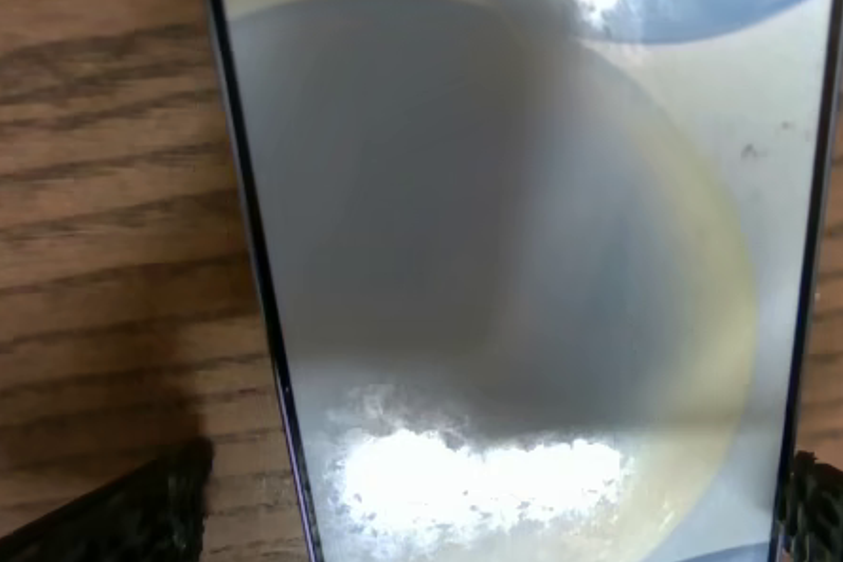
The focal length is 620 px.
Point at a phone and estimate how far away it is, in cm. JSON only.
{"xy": [529, 101], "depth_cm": 7.2}
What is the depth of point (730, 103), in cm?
7.3
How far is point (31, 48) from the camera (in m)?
0.07
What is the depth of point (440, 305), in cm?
8.1
